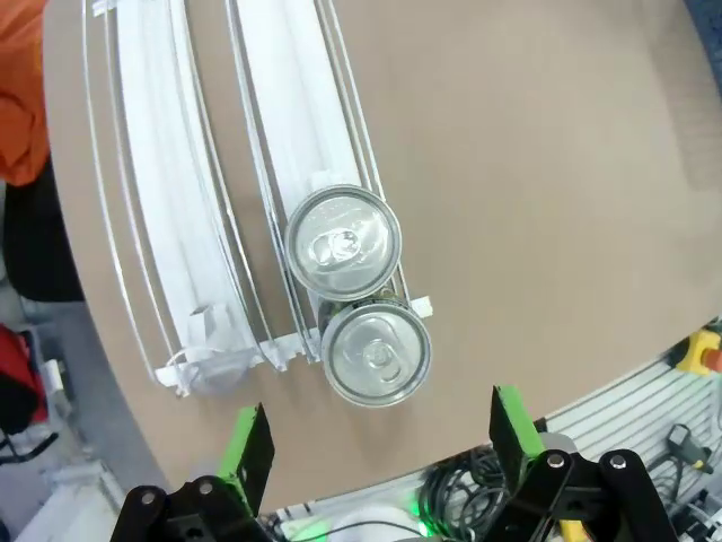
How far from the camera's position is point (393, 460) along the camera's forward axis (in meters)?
0.372

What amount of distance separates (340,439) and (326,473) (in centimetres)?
4.0

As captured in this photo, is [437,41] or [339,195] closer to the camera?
[339,195]

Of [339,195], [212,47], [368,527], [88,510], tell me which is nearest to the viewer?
[339,195]

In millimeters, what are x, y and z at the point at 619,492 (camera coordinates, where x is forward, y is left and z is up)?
(78, -61, -49)

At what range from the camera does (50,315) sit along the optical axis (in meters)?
1.146

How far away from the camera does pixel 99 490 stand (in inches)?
47.95

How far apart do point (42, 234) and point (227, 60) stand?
0.755 m

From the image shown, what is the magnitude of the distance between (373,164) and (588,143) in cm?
22.1

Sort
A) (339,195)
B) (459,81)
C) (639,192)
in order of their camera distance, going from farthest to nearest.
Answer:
(639,192) → (459,81) → (339,195)

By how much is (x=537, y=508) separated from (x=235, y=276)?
0.953ft

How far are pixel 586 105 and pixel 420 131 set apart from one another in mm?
184

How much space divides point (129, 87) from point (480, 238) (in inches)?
13.43

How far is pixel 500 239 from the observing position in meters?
0.352

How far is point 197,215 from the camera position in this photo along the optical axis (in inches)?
12.19

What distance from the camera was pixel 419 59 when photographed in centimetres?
31.7

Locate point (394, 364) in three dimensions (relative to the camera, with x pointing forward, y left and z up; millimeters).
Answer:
(201, -12, -36)

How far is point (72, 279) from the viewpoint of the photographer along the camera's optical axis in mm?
762

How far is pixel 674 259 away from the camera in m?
0.386

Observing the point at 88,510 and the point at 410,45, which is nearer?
the point at 410,45

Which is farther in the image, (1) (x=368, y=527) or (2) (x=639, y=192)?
(1) (x=368, y=527)

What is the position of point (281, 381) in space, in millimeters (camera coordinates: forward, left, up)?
(345, 77, -78)

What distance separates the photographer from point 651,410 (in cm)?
58.1
